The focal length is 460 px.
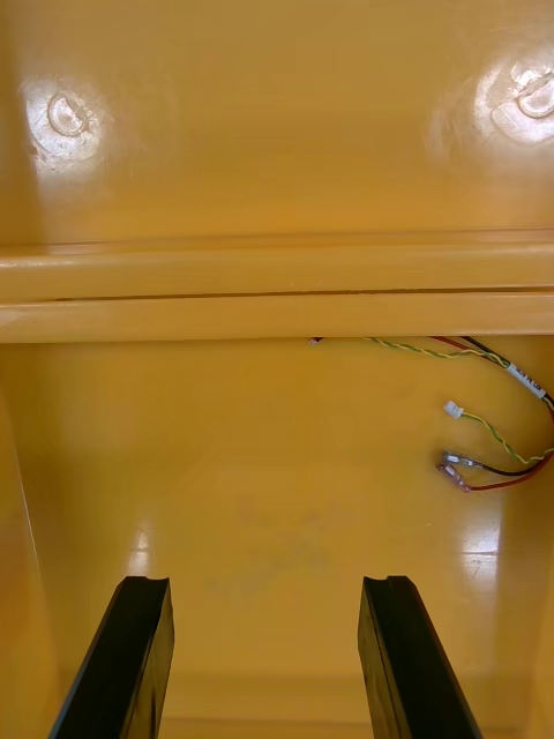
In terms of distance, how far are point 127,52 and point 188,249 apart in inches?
4.02

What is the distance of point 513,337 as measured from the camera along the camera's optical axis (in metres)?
0.22

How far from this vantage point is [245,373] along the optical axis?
0.23m

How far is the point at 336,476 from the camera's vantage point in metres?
0.25

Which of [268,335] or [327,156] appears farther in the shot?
[327,156]

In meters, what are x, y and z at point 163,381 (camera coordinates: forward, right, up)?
(0.237, -0.054, -0.006)

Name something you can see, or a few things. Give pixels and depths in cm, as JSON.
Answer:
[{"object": "yellow bin", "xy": [278, 173], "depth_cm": 20.7}]

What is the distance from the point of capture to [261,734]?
0.29 meters

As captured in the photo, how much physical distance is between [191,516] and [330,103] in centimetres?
22.1

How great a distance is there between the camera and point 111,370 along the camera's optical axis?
23.6 cm

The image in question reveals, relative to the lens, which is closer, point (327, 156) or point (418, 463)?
point (327, 156)

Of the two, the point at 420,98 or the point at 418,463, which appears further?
the point at 418,463

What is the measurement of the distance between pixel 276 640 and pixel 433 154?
0.930 ft

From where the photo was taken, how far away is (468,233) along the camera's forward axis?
0.21 m

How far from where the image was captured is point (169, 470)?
0.25m

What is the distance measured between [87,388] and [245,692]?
221mm

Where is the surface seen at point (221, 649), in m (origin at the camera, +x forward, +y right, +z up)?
(0.283, -0.029, -0.176)

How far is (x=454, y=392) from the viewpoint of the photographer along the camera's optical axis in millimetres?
232
